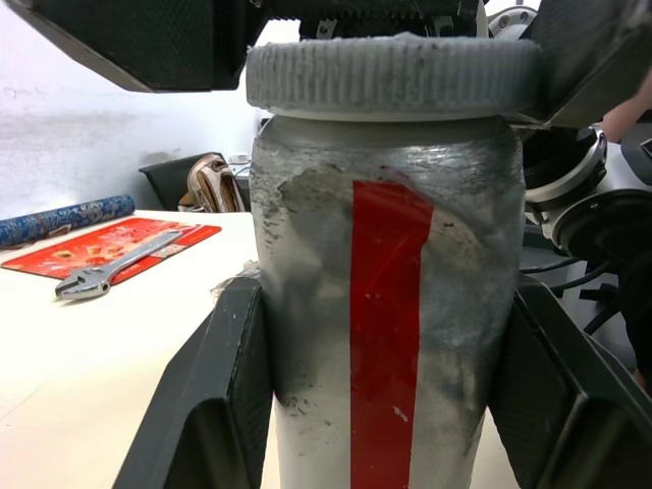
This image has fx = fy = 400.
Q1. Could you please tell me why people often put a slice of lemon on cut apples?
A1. Lemon juice is acidic and helps slow the browning of the cut apple.

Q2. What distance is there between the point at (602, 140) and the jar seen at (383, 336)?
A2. 24.2cm

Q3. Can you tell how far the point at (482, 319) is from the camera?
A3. 6.7cm

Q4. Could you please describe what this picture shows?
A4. A dark gripper is holding a worn grey and white container with a ridged lid and a red strip down its front, with a wrench on a red patterned mat, a blue patterned roll and some robotic equipment in the background.

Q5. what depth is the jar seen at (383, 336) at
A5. 6.7cm

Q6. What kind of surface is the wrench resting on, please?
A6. The wrench is lying on a red patterned mat on top of a pale table.

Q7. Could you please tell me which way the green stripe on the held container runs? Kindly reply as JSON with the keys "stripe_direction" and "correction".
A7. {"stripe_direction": "vertical", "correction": "The stripe on the container is red, not green."}

